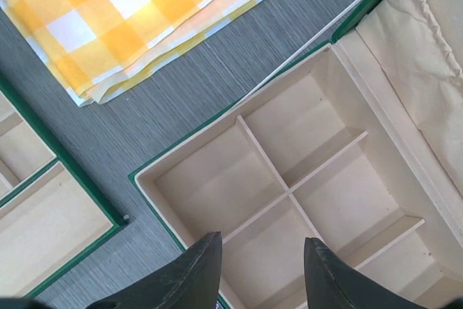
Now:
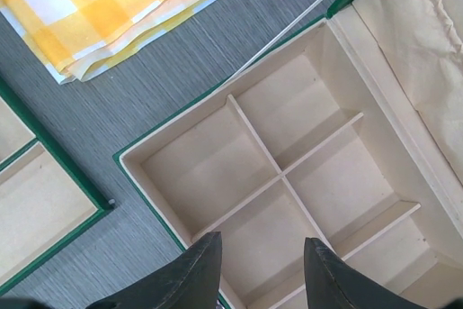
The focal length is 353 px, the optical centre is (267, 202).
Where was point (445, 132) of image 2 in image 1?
[447, 151]
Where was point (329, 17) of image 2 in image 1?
[333, 42]
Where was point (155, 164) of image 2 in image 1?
[168, 181]
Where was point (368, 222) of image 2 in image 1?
[373, 237]
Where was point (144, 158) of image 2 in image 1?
[157, 175]
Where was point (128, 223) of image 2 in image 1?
[141, 238]
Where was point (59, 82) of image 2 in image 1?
[79, 105]
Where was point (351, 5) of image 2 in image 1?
[355, 31]
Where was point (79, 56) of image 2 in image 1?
[97, 80]
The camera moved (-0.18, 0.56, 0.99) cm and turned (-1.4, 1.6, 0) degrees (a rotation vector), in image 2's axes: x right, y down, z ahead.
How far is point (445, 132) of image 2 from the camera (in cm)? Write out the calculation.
Same point in image 1: (447, 151)
Lens distortion: small
Corrected for the turn = (447, 151) rotated by (1.4, -1.6, 0) degrees = (435, 143)
Disparity in y = 143 - 132 = 11 px
Pixels from centre = 143 - 202 = -59 px
Depth = (focal length * move down - pixels from centre * move ahead) / disparity = (353 * 0.56 - (-59) * 0.99) / 11 = (197.68 - (-58.41)) / 11 = 256.09 / 11 = 23.3 cm
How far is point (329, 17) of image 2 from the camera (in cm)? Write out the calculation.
Same point in image 1: (333, 42)
Lens distortion: small
Corrected for the turn = (333, 42) rotated by (1.4, -1.6, 0) degrees = (324, 32)
Disparity in y = 32 - 17 = 15 px
Pixels from centre = 32 - 202 = -170 px
Depth = (focal length * move down - pixels from centre * move ahead) / disparity = (353 * 0.56 - (-170) * 0.99) / 15 = (197.68 - (-168.3)) / 15 = 365.98 / 15 = 24.4 cm
